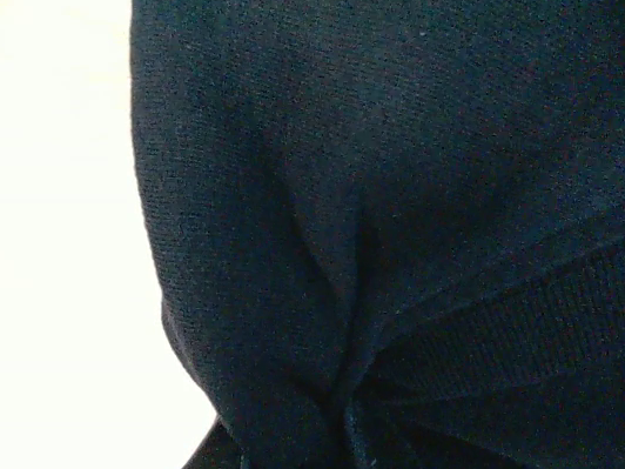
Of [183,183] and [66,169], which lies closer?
[183,183]

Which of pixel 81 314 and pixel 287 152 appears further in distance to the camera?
pixel 81 314

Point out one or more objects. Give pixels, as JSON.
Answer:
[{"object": "garment", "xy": [414, 194]}]

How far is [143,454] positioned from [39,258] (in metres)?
0.057

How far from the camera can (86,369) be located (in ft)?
0.371

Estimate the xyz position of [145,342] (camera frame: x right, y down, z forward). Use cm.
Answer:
(-4.1, 2.7, 11.1)

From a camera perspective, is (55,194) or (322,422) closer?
(322,422)

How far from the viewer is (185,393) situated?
11.3cm

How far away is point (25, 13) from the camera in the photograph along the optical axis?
0.321 ft

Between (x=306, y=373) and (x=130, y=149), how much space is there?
0.064 meters

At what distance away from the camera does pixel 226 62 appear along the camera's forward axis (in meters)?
0.083

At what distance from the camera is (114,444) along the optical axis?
11.7cm

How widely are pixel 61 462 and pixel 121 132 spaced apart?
8.8 cm

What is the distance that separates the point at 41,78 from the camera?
100 millimetres

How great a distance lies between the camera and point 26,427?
117 millimetres

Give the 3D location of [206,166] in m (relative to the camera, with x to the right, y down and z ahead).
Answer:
(-0.018, -0.011, 0.077)

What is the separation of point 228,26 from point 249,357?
0.193ft

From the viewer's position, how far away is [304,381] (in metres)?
0.078
